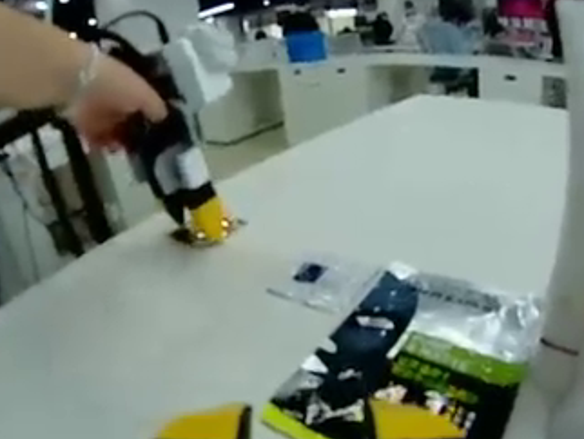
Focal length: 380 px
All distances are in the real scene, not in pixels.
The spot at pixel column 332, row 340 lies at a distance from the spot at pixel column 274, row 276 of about 0.092 m.
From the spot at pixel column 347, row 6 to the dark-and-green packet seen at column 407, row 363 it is 5.952 m.
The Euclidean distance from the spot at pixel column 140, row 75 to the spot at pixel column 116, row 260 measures 0.189 m.
